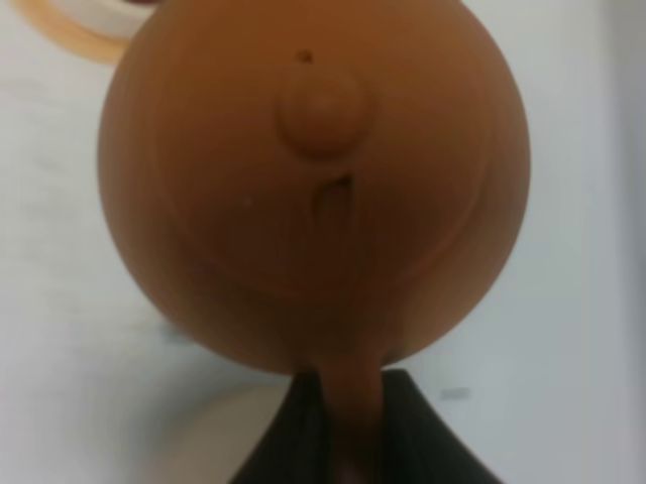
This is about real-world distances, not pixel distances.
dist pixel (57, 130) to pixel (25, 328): 7 centimetres
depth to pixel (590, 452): 44 centimetres
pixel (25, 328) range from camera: 22 centimetres
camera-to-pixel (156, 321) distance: 25 centimetres
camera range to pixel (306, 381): 11 centimetres
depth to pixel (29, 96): 21 centimetres
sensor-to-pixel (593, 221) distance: 43 centimetres
